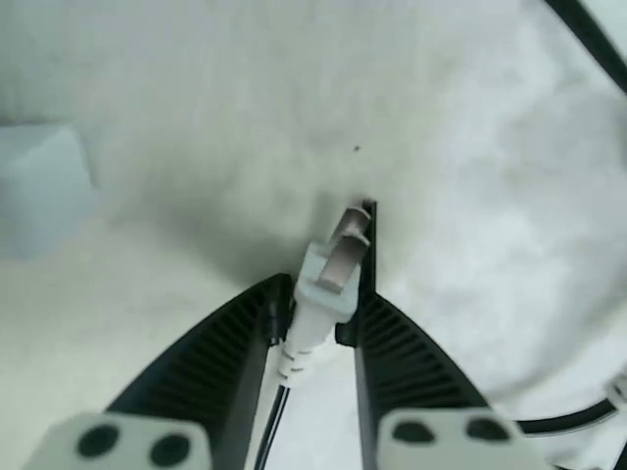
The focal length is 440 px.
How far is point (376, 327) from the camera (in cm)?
11.1
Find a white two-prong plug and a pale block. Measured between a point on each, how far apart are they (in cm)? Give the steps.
White two-prong plug: at (325, 276), depth ≈ 11.4 cm
Pale block: at (43, 186), depth ≈ 11.0 cm
Difference across the image ≈ 7.4 cm
Depth difference = 11.4 − 11.0 = 0.4 cm
Straight-line distance = √(difference across the image² + depth difference²) = √(7.4² + 0.4²) = 7.4 cm
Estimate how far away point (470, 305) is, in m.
0.137
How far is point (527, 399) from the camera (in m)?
0.149
